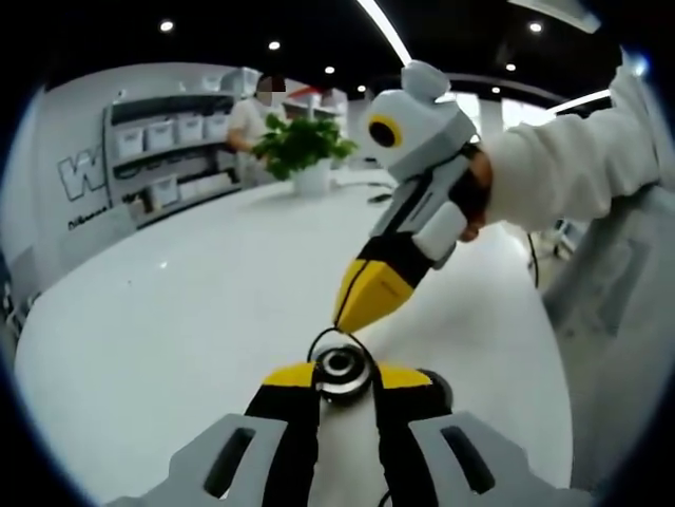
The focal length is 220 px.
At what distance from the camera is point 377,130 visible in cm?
14.3

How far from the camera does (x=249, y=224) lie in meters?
0.50

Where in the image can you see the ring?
[315,341]

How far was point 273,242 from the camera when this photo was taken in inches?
14.88

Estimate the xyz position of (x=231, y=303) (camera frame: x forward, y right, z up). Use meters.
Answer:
(0.223, -0.123, -0.049)

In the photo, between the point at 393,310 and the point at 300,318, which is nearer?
the point at 393,310

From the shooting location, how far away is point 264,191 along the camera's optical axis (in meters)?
0.99

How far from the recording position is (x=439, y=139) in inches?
4.77

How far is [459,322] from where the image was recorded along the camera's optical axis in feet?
0.59

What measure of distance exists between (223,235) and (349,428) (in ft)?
1.50

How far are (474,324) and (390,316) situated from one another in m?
0.08

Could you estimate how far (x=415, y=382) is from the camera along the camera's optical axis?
0.271ft

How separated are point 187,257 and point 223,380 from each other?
0.31 metres

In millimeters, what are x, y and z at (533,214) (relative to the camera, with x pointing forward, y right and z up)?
(130, 154, 36)

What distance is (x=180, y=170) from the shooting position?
1.92m

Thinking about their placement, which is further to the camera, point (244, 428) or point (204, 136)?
point (204, 136)

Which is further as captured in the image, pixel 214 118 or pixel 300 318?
pixel 214 118

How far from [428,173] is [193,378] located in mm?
243
